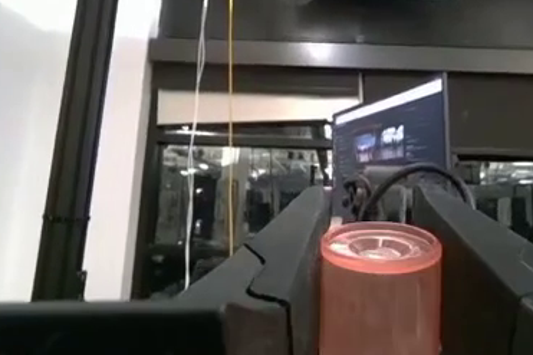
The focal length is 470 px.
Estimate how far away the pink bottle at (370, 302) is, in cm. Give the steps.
True size ≈ 2.1 cm
Edge pixels: (321, 302), (440, 302)
Apparent size = 440 - 321 = 119 px
Depth = focal length × true size / apparent size = 470 × 2.1 / 119 = 8.3 cm
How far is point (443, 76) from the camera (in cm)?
92.6
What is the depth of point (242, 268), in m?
0.067
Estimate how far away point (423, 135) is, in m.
0.966
